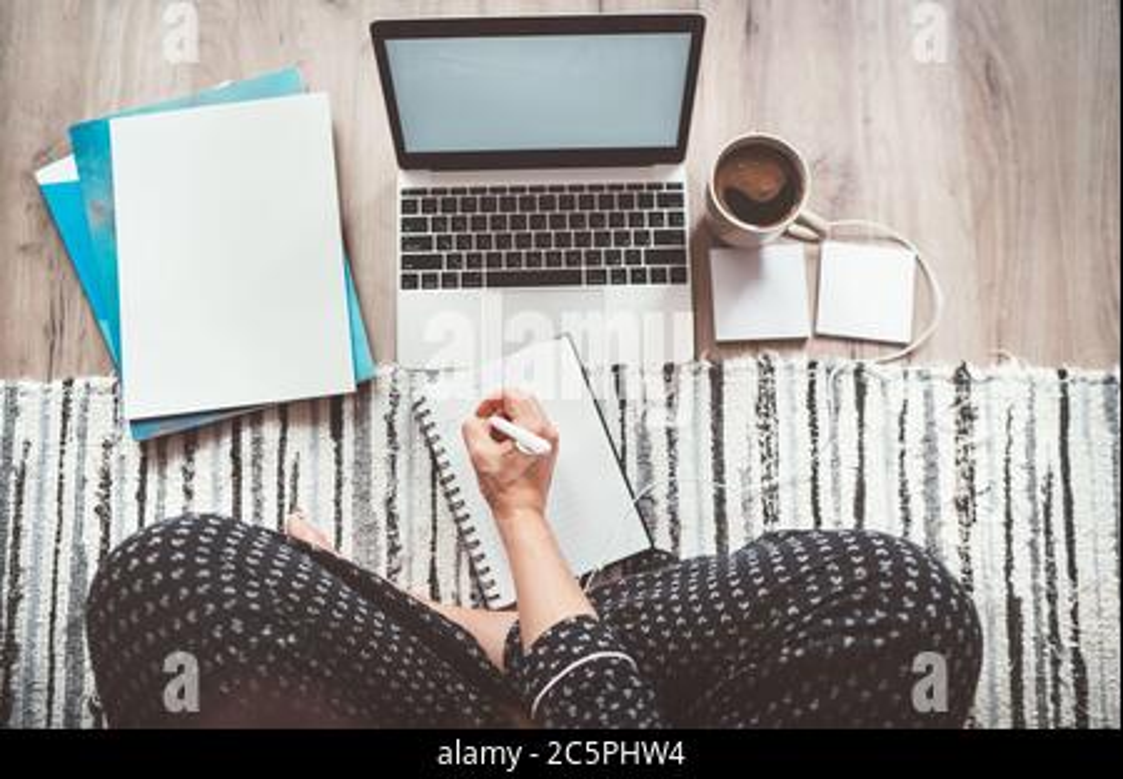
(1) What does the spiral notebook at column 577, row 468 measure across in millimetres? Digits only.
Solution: 165
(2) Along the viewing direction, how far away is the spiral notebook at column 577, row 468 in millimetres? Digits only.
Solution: 1120
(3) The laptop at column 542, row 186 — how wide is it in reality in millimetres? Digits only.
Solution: 298
